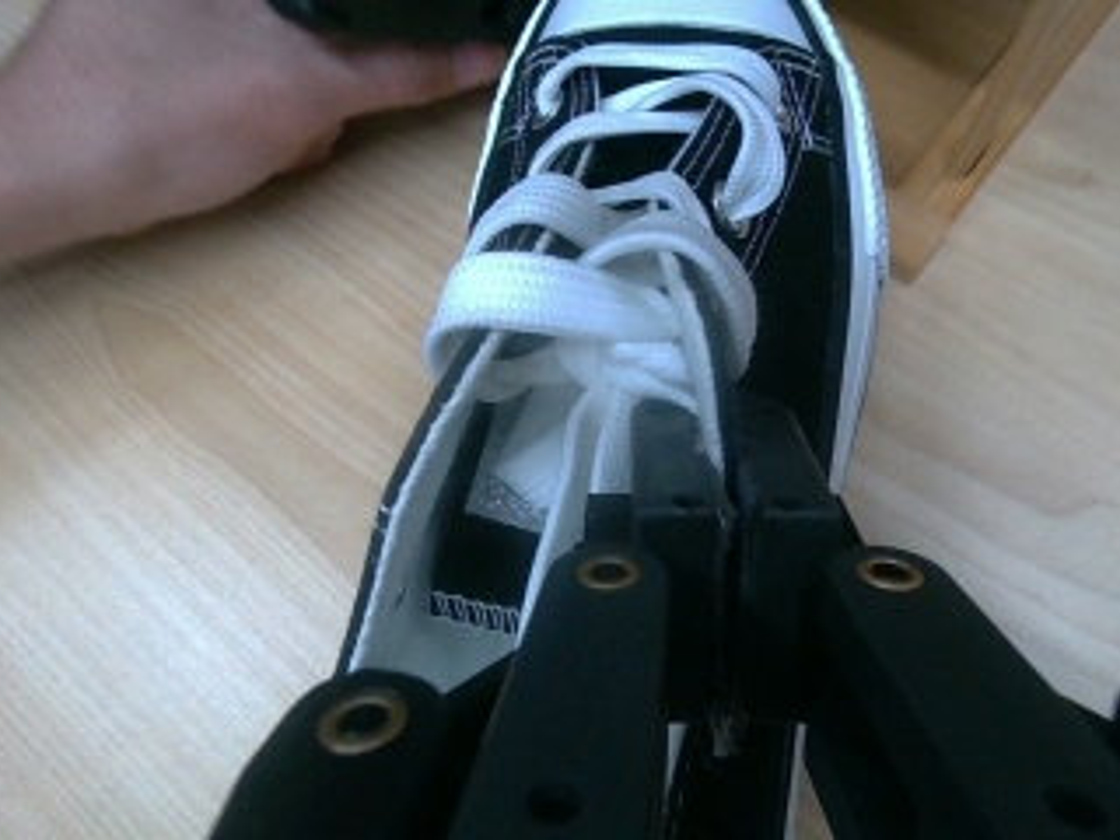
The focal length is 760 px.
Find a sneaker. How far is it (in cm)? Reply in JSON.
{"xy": [673, 267], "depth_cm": 10.8}
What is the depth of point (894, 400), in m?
0.219
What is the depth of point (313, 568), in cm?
20.9
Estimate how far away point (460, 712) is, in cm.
6.3
